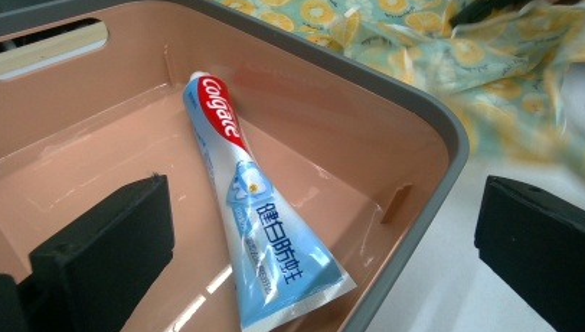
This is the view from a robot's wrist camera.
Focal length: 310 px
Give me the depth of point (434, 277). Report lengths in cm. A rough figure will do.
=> Depth: 19 centimeters.
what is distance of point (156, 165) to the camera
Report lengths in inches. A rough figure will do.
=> Around 9 inches.
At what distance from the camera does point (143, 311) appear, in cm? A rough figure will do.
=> I'd say 17 centimeters.
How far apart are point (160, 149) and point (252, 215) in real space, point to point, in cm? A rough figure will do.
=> roughly 11 centimeters
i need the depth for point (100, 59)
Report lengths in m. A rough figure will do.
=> Depth: 0.25 meters.
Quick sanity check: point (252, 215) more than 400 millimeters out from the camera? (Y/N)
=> N
